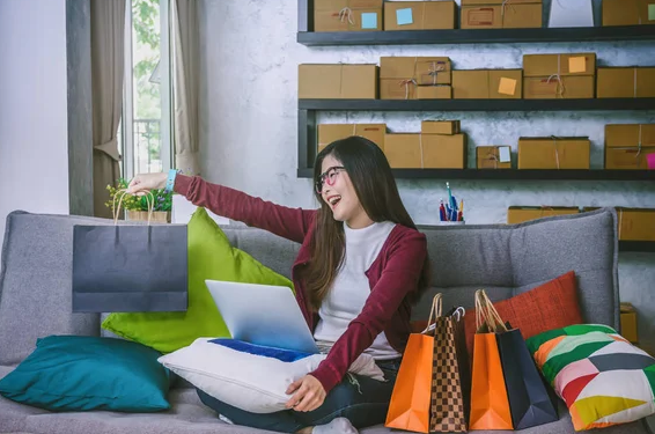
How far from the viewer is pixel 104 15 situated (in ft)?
11.5

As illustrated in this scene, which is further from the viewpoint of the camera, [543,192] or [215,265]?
[543,192]

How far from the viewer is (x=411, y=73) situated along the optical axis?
4338mm

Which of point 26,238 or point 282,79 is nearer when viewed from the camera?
point 26,238

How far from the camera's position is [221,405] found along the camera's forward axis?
1.74 meters

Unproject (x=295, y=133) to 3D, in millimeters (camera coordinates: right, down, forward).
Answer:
(-207, -542, 4823)

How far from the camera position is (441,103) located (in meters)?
4.28

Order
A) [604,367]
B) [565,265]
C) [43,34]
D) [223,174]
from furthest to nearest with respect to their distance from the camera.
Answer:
1. [223,174]
2. [43,34]
3. [565,265]
4. [604,367]

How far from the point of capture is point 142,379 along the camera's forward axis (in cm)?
182

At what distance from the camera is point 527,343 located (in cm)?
194

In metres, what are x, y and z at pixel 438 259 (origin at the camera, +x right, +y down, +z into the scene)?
(0.33, 0.13, 2.20)

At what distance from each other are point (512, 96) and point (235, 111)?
176cm

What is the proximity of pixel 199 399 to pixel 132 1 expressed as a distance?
3.00 meters

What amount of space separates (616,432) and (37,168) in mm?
2299

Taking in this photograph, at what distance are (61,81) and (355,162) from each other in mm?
1495

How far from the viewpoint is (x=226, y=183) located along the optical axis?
4879mm

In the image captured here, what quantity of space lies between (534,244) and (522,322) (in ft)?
0.84

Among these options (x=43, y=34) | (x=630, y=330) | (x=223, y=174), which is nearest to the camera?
(x=43, y=34)

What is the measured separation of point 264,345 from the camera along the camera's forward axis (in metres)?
1.86

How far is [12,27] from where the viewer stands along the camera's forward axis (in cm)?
284

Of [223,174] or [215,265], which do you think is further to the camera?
[223,174]

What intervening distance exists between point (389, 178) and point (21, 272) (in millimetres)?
1094

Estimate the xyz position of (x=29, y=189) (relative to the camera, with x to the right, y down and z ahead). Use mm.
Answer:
(-1175, -110, 2914)
